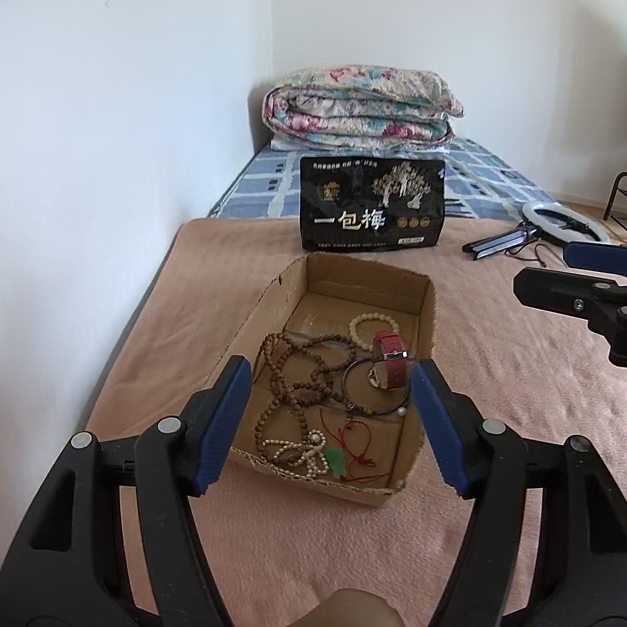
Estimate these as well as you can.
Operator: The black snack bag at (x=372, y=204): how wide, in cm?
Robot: Roughly 15.1 cm.
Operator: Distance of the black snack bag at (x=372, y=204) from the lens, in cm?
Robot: About 48.2 cm from the camera.
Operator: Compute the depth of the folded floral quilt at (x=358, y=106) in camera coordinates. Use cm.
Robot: Depth: 101.0 cm.
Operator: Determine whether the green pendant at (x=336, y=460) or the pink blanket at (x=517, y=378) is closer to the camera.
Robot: The nearer one is the green pendant.
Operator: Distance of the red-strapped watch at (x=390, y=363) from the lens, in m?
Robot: 0.274 m, roughly.
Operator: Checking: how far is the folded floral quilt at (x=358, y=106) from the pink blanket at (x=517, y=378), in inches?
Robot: Straight line: 40.2 in.
